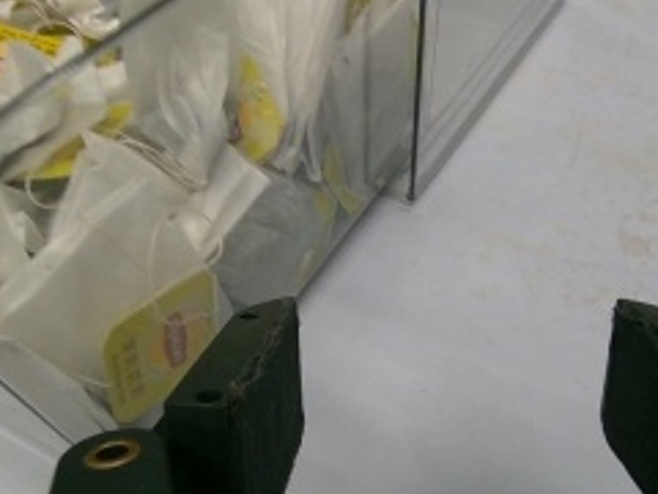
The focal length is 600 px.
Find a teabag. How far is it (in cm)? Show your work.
Location: (176, 50)
Endpoints: (130, 89), (226, 89)
Span in pixels = 226 − 130 = 96 px
True span ≈ 2.2 cm
Depth = focal length × true span / span in pixels = 600 × 2.2 / 96 = 13.8 cm
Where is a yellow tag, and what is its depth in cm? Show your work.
Location: (160, 338)
Endpoints: (111, 384), (214, 307)
Span in pixels = √((214 − 111)² + (384 − 307)²) = 129 px
True span ≈ 2.9 cm
Depth = focal length × true span / span in pixels = 600 × 2.9 / 129 = 13.5 cm
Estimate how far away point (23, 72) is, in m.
0.13
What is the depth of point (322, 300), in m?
0.19
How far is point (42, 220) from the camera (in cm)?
12.8
